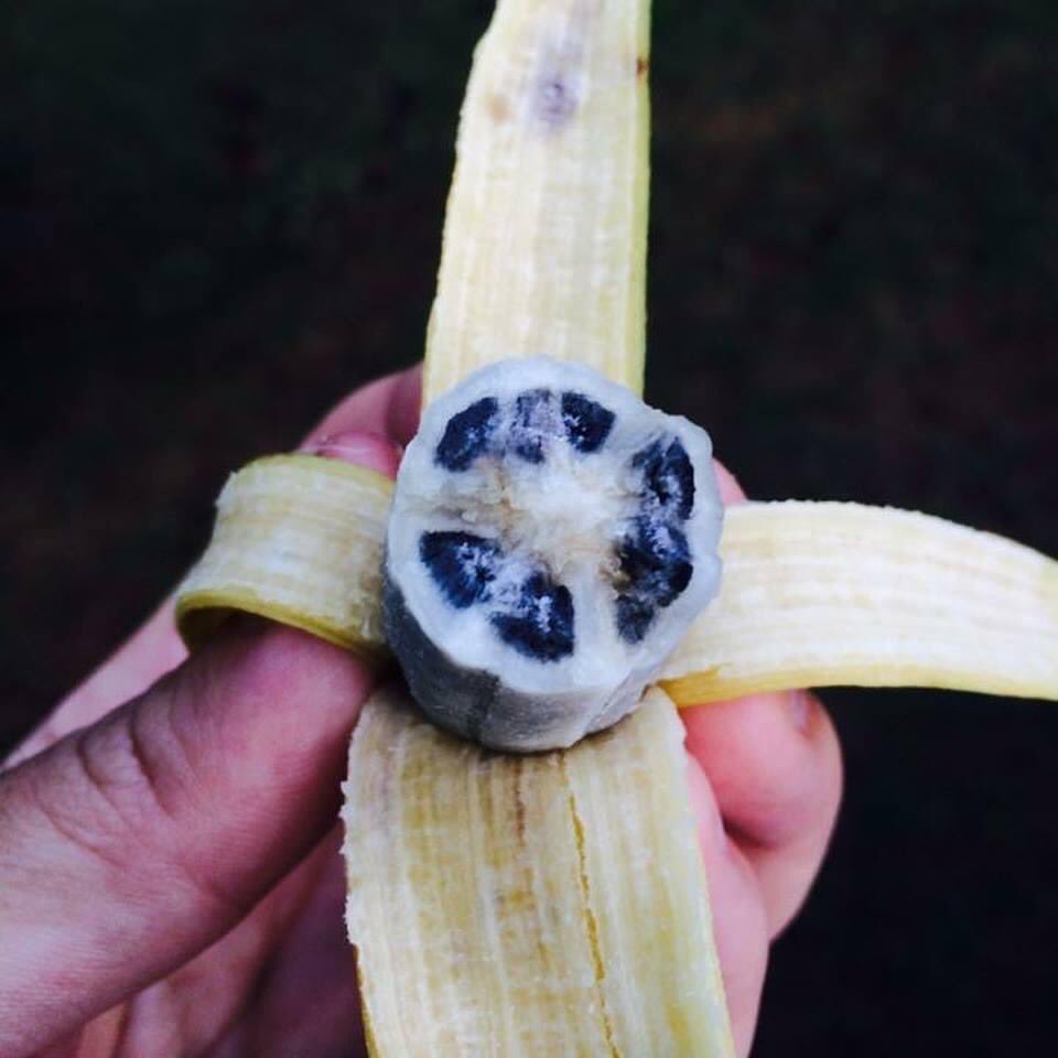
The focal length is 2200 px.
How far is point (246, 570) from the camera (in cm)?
20.1
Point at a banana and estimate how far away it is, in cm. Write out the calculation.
Pixel: (544, 552)
Edges: (488, 744), (597, 374)
Apparent span = sqrt((597 - 488)**2 + (744 - 374)**2) = 386 px
Physical span ~ 3.2 cm
Depth = focal length * physical span / apparent span = 2200 * 3.2 / 386 = 18.2 cm
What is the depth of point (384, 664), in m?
0.203
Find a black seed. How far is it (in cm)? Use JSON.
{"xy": [539, 621], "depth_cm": 18.0}
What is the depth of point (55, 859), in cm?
20.4
